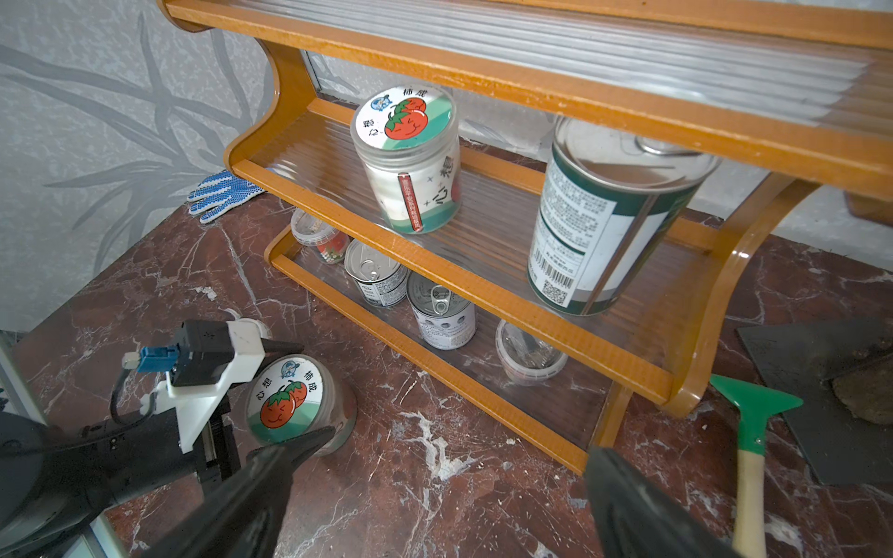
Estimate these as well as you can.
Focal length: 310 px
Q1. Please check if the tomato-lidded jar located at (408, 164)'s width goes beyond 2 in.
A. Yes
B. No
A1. A. Yes

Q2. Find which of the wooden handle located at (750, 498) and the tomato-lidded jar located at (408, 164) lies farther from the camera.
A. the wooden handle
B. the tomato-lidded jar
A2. A. the wooden handle

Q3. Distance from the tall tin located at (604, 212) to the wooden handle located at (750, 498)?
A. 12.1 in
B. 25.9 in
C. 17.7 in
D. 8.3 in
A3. A. 12.1 in

